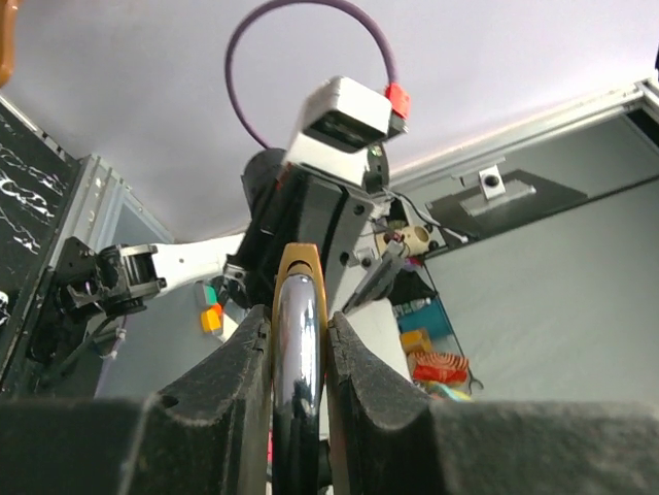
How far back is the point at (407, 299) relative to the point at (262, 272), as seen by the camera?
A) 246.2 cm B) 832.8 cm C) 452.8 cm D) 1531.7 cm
A) 246.2 cm
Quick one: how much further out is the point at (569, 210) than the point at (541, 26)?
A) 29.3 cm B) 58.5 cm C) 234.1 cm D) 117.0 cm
C) 234.1 cm
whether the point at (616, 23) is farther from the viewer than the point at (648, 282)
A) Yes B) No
B) No
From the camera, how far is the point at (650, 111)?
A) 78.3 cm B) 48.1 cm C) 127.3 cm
A) 78.3 cm
